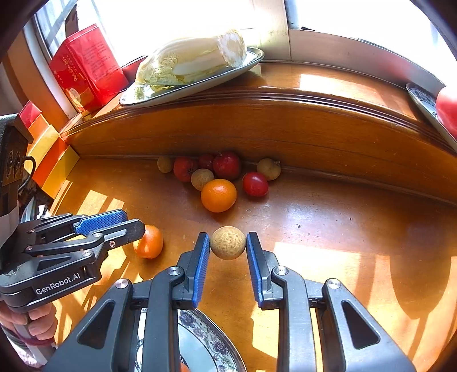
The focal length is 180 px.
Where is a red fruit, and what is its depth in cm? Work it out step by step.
Location: (226, 164)
Opposite edges: (213, 165), (240, 165)
Size in pixels = 240 - 213 = 27 px
Real size ≈ 3.0 cm
Depth = focal length * real size / size in pixels = 180 * 3.0 / 27 = 20.0 cm
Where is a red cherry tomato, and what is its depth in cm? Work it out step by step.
Location: (254, 181)
Opposite edges: (242, 184), (268, 184)
Size in pixels = 268 - 242 = 26 px
Real size ≈ 2.6 cm
Depth = focal length * real size / size in pixels = 180 * 2.6 / 26 = 18.0 cm
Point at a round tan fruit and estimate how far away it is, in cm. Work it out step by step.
Location: (227, 242)
Opposite edges: (215, 255), (240, 230)
Size in pixels = sqrt((240 - 215)^2 + (255 - 230)^2) = 35 px
Real size ≈ 2.4 cm
Depth = focal length * real size / size in pixels = 180 * 2.4 / 35 = 12.3 cm
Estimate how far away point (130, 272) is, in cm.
16.5
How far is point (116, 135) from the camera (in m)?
0.24
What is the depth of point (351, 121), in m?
0.12
